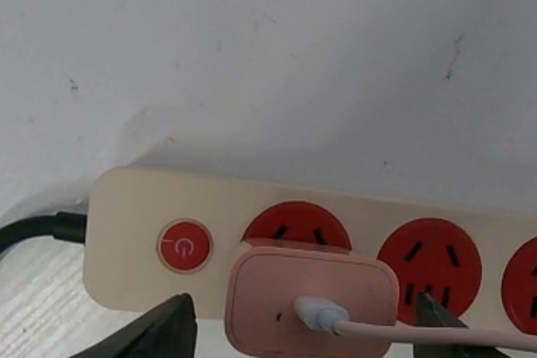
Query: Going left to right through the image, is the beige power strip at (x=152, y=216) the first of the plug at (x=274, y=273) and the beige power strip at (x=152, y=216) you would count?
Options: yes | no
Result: yes
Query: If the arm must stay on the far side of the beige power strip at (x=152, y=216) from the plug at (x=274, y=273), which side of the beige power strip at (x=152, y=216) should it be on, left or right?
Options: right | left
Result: left
